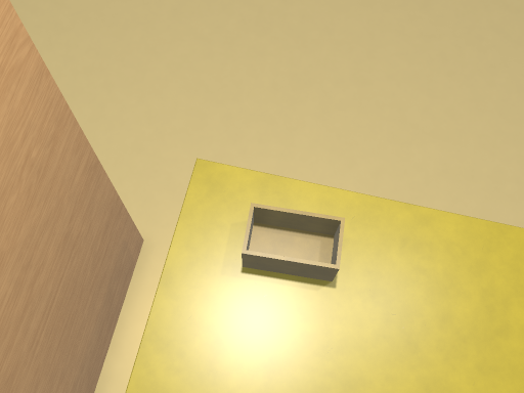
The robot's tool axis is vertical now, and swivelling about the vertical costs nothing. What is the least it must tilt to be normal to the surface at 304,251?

0 degrees

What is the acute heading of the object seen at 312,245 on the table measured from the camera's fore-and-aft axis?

84 degrees

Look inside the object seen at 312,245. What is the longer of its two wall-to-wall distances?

168 millimetres

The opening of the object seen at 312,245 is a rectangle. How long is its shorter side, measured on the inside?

88 millimetres

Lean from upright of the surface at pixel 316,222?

0 degrees

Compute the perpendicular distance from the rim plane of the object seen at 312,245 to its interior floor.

87 millimetres

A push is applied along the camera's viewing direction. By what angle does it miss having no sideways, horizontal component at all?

23 degrees

